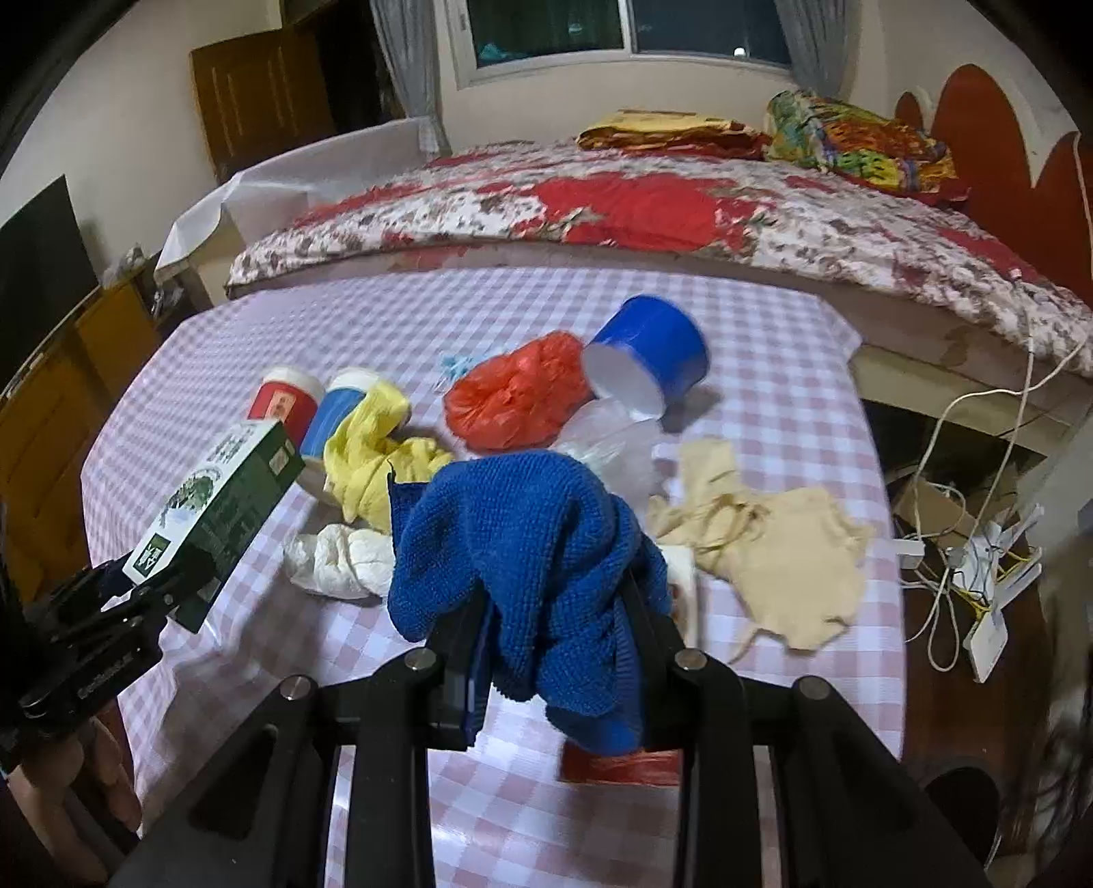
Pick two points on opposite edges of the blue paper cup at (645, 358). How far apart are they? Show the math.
Physical span ≈ 6.9 cm
Edges: (606, 324), (685, 393)
Apparent span = √((685 − 606)² + (393 − 324)²) = 105 px
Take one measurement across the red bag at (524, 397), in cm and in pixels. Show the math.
Physical span ≈ 10.0 cm
Edges: (451, 429), (583, 373)
Apparent span = √((583 − 451)² + (429 − 373)²) = 143 px
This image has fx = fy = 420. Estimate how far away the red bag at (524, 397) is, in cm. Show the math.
Depth = focal length × physical span ÷ apparent span = 420 × 10.0 ÷ 143 = 29.4 cm
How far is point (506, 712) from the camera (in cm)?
17.6
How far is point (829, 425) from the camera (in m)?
0.265
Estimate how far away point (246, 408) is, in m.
0.401
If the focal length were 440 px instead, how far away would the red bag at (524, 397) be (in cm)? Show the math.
Depth = focal length × physical span ÷ apparent span = 440 × 10.0 ÷ 143 = 30.8 cm
